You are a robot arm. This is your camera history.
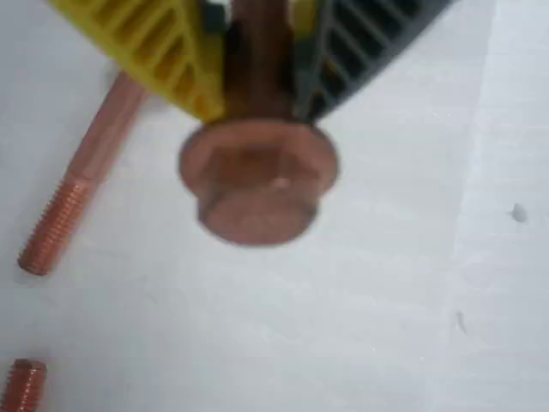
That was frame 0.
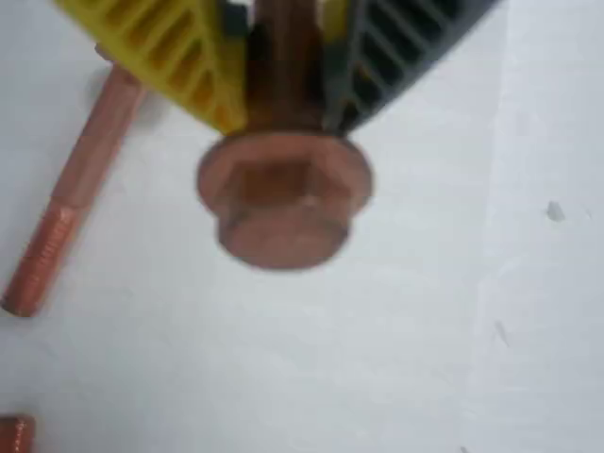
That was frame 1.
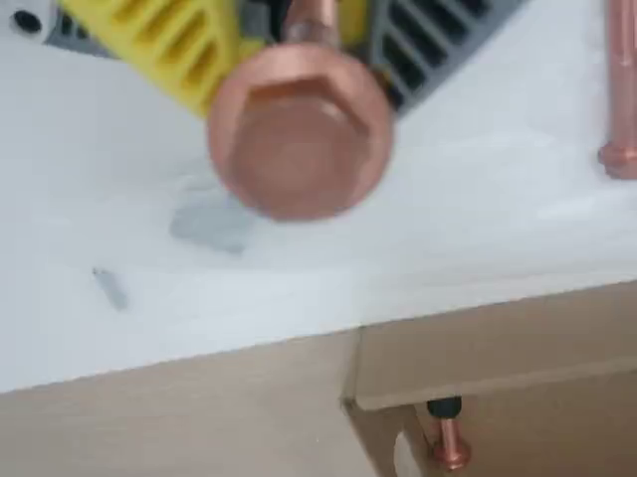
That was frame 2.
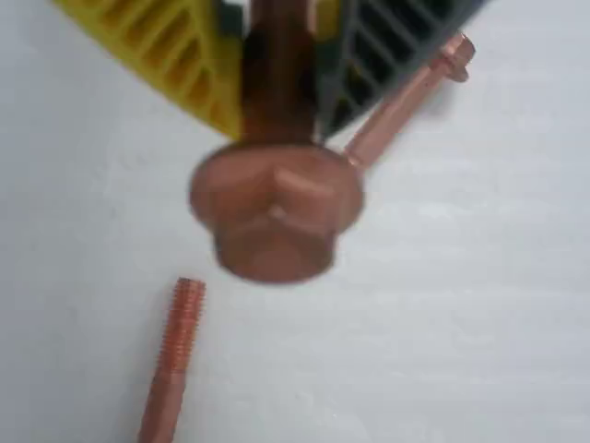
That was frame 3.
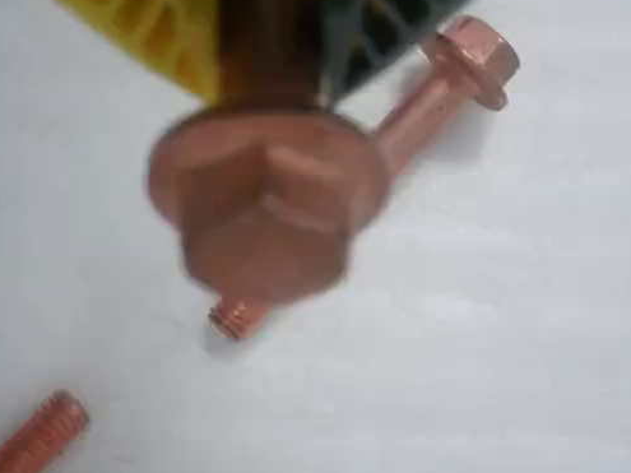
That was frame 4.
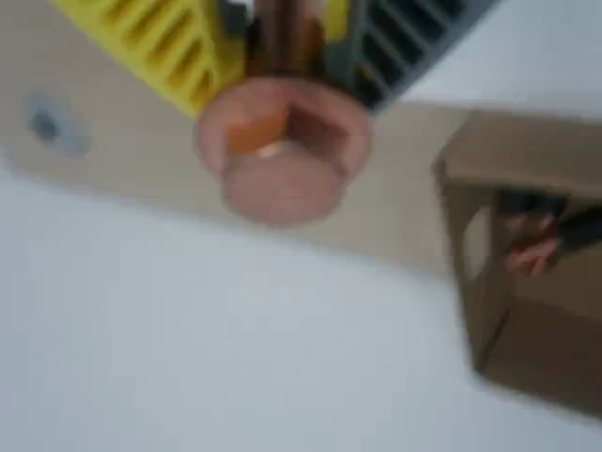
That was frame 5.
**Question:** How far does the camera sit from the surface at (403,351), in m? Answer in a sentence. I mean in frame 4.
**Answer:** Judging by eye, the surface at (403,351) is 0.237 metres from the camera.

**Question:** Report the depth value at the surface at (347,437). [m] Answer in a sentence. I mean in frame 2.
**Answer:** The surface at (347,437) appears at a camera distance of 0.299 metres.

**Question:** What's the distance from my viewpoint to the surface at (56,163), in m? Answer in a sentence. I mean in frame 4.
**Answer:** The depth of the surface at (56,163) is 0.236 metres.

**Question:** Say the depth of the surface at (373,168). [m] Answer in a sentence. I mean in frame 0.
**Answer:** The image puts the surface at (373,168) at a depth of 0.217 metres.

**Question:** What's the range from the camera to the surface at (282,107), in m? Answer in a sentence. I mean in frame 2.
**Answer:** Looking through the camera, the surface at (282,107) is about 0.063 metres away.

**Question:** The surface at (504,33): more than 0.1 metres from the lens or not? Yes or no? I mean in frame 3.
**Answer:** yes

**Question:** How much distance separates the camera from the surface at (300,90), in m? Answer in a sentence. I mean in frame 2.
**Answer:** Along the camera's viewing axis, the surface at (300,90) is 0.063 metres out.

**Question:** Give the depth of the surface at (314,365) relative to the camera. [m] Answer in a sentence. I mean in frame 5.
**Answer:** The estimated depth of the surface at (314,365) from the camera is 0.437 metres.

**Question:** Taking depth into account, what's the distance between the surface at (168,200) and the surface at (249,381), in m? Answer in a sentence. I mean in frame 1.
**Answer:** The surface at (168,200) and the surface at (249,381) sit about 0.106 metres from each other.

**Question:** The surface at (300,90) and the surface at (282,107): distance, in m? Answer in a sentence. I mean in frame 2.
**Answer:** Going straight from the surface at (300,90) to the surface at (282,107) covers 0.004 metres.

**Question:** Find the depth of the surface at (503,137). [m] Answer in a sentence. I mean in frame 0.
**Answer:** Judging by eye, the surface at (503,137) is 0.213 metres from the camera.

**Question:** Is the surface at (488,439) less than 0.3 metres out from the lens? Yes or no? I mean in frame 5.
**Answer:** no

